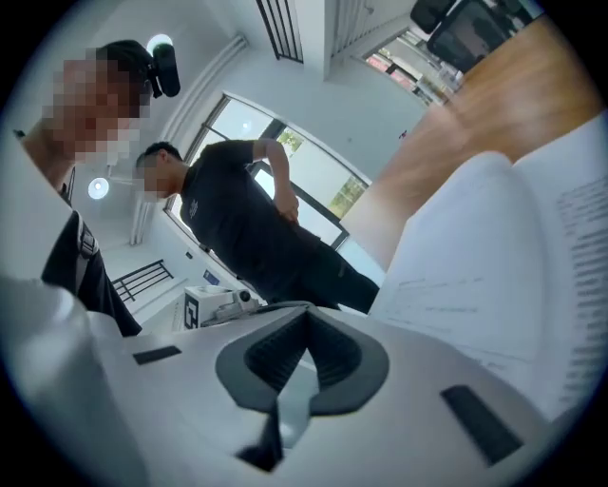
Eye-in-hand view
Operator: Estimate the distance from the camera to point (368, 170).
Robot: 2.40 m.
Operator: More than 1 m between the camera and point (331, 153)?
Robot: Yes.
Operator: What's the z-distance of point (400, 157) from the camera?
Robot: 0.49 m.
Operator: How far is point (179, 296) from me, looking through this camera?
Robot: 2.88 m.
Operator: Say which is nearer to the lens: point (366, 164) or point (319, 210).
Robot: Point (366, 164).
Operator: Is point (365, 110) out past 1 m from the camera?
Robot: Yes.
Operator: Say how far point (368, 170) is from point (319, 210).
Robot: 1.23 m.
Operator: What's the straight distance from point (400, 157) over to point (179, 296)?
Robot: 4.77 m.
